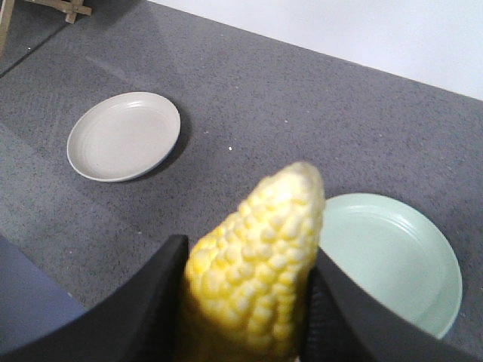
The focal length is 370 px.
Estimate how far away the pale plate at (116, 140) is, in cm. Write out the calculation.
Real span ≈ 19.4 cm
Edges: (71, 163), (176, 110)
Span in pixels = √((176 − 71)² + (163 − 110)²) = 118 px
Depth = focal length × real span ÷ span in pixels = 370 × 19.4 ÷ 118 = 60.8 cm
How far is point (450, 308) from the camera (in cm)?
40.2
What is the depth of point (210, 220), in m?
0.538
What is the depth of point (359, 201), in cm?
49.7
